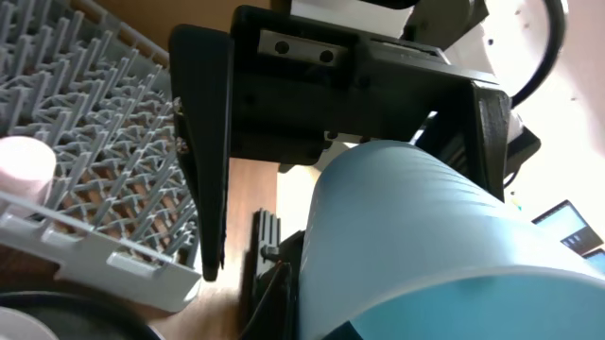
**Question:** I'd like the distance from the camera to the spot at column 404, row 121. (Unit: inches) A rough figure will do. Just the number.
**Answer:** 6

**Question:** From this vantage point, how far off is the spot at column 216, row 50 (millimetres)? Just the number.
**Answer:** 105

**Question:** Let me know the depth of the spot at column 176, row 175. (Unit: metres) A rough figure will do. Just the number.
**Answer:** 0.59

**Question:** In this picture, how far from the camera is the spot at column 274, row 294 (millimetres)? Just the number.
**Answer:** 73

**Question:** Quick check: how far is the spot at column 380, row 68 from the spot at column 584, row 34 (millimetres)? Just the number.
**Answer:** 3380

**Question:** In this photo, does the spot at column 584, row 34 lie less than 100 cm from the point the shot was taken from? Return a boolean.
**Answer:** False

